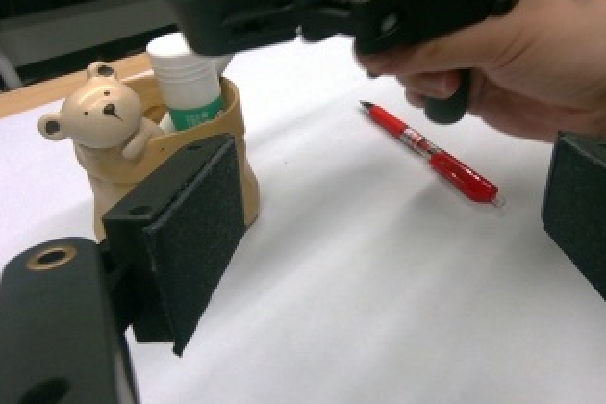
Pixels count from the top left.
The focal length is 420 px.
**To get rid of the tube at <183, 75> with a single half-width crop, which side should I cut away, right or left?**
left

**If some code reports x(the tube at <183, 75>) < x(the red pen at <433, 151>) for this photo, which way across the image, right or left, does its x-axis run?**
right

**Printing this photo line by line beginning at the top, would the tube at <183, 75> start printing earlier than the red pen at <433, 151>?**
yes

**Suppose the image is a map with north at the top. Is the tube at <183, 75> north of the red pen at <433, 151>?**
yes

